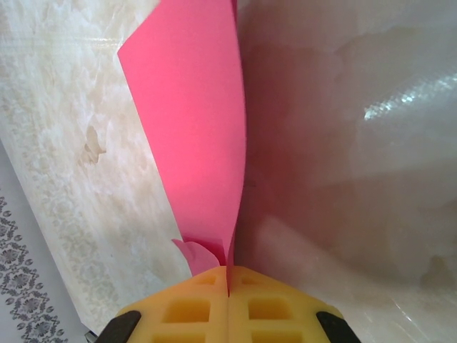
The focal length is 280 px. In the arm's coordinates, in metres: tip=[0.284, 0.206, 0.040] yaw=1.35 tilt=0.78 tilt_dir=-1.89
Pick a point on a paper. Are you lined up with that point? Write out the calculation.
Paper: at (180, 60)
Going straight down, the gripper lands at: (284, 240)
Error right in the picture: about -0.047 m
Error up in the picture: about 0.068 m
Picture right, in the arm's axes = (cos(yaw), sin(yaw)) = (cos(1.35), sin(1.35)) = (0.219, 0.976)
Picture up, in the arm's axes = (-sin(yaw), cos(yaw)) = (-0.976, 0.219)
Move = error right * picture right + error up * picture up = -0.047 * (0.219, 0.976) + 0.068 * (-0.976, 0.219) = (-0.077, -0.031) m
Target = tip + move = (0.284, 0.206) + (-0.077, -0.031) = (0.207, 0.175) m
Distance to move = sqrt((-0.077)^2 + (-0.031)^2) = 0.083 m
Lined up (within 0.02 m)? 0.083 >= 0.02, so no
